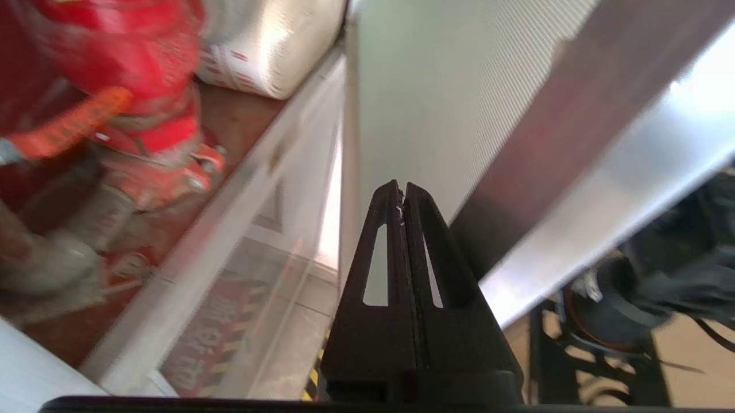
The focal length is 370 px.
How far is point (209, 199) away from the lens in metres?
0.412

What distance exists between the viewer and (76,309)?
0.313 meters

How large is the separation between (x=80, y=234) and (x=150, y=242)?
0.058 meters

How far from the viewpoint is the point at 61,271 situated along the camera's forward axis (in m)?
0.309

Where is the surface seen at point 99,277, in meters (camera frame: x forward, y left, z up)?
(0.333, 0.239, -0.060)

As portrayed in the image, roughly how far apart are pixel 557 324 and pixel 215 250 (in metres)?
0.412

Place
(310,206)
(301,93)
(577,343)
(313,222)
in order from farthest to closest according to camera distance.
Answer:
1. (313,222)
2. (310,206)
3. (301,93)
4. (577,343)

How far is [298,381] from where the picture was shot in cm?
135.3

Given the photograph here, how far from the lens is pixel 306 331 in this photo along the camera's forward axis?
1.477m

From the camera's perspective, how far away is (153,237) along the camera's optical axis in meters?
0.375

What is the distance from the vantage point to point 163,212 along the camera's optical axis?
38.8 cm

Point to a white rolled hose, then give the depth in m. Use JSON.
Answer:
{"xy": [269, 39], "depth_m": 0.423}

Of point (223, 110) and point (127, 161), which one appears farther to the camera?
point (223, 110)

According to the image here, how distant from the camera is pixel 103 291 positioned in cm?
33.1

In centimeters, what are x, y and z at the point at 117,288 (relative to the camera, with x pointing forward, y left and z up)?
(33.9, 22.7, -7.2)

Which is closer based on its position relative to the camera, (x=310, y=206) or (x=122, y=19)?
(x=122, y=19)

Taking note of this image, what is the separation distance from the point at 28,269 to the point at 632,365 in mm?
607

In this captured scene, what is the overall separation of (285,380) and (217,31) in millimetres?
1270
